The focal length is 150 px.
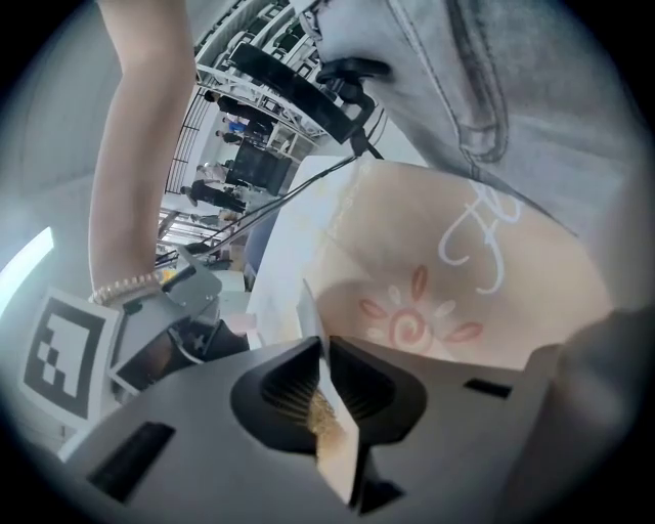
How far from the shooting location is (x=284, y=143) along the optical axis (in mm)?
2016

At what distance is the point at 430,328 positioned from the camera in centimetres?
12.3

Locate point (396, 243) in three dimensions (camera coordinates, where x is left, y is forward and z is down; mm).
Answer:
(-81, 168, -21)

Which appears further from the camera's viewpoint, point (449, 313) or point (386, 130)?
point (386, 130)

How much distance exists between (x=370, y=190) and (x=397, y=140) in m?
1.50

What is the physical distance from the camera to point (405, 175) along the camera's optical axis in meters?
0.17

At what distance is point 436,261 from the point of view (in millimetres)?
128

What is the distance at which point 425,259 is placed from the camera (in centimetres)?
13.8

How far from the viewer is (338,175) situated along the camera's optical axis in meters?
0.29

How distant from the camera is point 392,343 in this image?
0.15m

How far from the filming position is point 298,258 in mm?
364

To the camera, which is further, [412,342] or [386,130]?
[386,130]

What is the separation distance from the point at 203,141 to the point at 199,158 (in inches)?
15.37

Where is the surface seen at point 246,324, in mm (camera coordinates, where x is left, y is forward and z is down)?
(248, 429, 197)

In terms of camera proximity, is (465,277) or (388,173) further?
(388,173)

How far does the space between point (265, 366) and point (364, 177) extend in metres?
0.27

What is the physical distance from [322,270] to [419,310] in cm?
18.0
